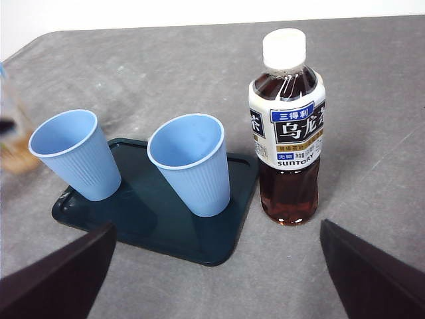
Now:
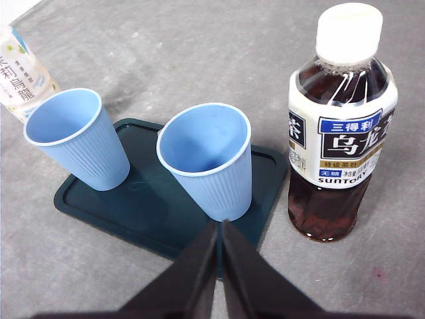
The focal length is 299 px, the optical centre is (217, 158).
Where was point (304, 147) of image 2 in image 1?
[264, 137]
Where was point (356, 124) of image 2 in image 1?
[296, 113]
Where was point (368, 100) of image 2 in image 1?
[303, 95]
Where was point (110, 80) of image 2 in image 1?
[99, 107]
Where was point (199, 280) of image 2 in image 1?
on the gripper
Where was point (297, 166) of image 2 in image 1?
[262, 155]
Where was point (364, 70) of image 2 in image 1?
[297, 74]
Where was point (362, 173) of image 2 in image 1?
[310, 156]
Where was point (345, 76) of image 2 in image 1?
[285, 78]
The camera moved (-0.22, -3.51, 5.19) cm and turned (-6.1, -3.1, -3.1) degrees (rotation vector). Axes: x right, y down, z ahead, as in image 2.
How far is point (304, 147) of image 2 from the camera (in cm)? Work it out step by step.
Match in image 1: (264, 137)
Lens distortion: small
Corrected for the turn = (264, 137) rotated by (6.1, 3.1, 3.1) degrees = (283, 107)
Parallax in y = 107 - 147 = -40 px
Pixels from centre = 107 - 158 = -51 px
Depth = (focal length · move down - pixels from centre · move ahead) / parallax = (299 · (-3.51) - (-51) · 5.19) / (-40) = (-1049.49 - (-264.69)) / (-40) = -784.8 / (-40) = 19.6 cm
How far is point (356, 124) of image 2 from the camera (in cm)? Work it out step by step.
Match in image 1: (296, 113)
Lens distortion: small
Corrected for the turn = (296, 113) rotated by (6.1, 3.1, 3.1) degrees = (319, 84)
Parallax in y = 84 - 124 = -40 px
Pixels from centre = 84 - 158 = -74 px
Depth = (focal length · move down - pixels from centre · move ahead) / parallax = (299 · (-3.51) - (-74) · 5.19) / (-40) = (-1049.49 - (-384.06)) / (-40) = -665.43 / (-40) = 16.6 cm
